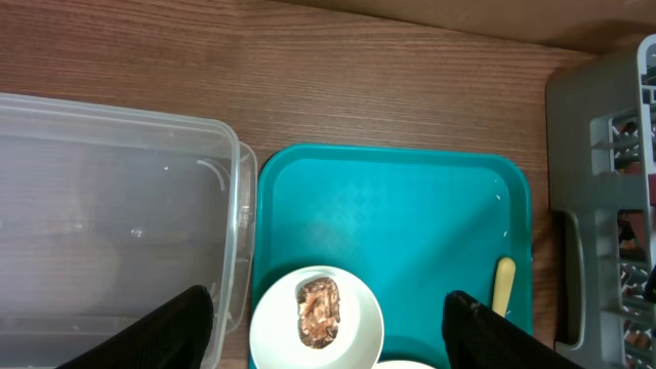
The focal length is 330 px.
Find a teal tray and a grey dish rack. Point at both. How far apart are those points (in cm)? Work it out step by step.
Teal tray: at (411, 216), depth ≈ 36.4 cm
Grey dish rack: at (602, 95), depth ≈ 34.1 cm
Difference across the image ≈ 23.1 cm
Depth difference = 36.4 - 34.1 = 2.3 cm
Straight-line distance = √(difference across the image² + depth difference²) = √(23.1² + 2.3²) = 23.2 cm
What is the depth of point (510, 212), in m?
0.382
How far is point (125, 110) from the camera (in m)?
0.227
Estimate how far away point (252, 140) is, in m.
0.345
